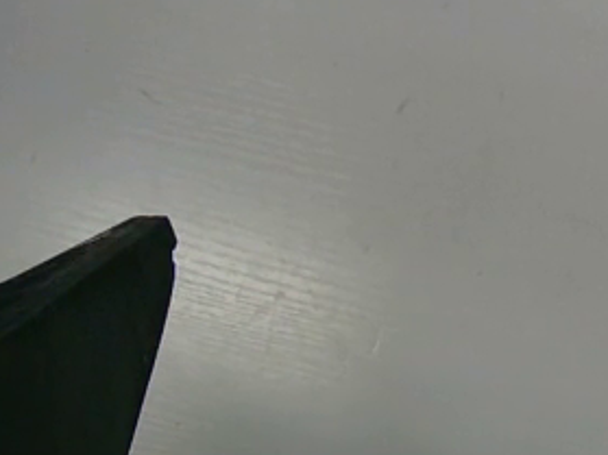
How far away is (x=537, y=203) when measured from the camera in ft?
1.300

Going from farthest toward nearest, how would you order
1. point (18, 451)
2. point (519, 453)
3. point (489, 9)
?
1. point (489, 9)
2. point (519, 453)
3. point (18, 451)

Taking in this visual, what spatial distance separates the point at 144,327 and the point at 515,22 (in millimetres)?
319

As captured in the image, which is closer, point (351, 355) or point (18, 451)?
point (18, 451)

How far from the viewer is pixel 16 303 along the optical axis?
10.9cm

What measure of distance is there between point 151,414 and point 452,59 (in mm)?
209

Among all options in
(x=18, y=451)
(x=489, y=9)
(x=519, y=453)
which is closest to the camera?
(x=18, y=451)

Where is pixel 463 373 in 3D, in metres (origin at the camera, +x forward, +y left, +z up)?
(0.382, -0.071, -0.065)

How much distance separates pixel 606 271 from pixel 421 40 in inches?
5.58

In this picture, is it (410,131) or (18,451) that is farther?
(410,131)

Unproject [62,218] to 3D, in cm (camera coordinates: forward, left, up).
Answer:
(38.7, 10.2, 0.5)

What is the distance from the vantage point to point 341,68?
0.403 meters

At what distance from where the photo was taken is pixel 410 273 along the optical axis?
38.9 centimetres

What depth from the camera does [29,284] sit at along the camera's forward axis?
0.117 metres

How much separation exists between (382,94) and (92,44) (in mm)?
134

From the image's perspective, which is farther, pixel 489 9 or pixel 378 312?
pixel 489 9

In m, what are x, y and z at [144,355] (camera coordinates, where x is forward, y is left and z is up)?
(0.145, 0.025, -0.020)

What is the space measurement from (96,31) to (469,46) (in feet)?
0.572

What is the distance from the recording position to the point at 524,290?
389mm

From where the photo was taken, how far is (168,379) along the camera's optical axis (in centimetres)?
37.8

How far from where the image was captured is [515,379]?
38.3 centimetres

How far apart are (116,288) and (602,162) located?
12.68 inches

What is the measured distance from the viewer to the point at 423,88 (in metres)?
0.403
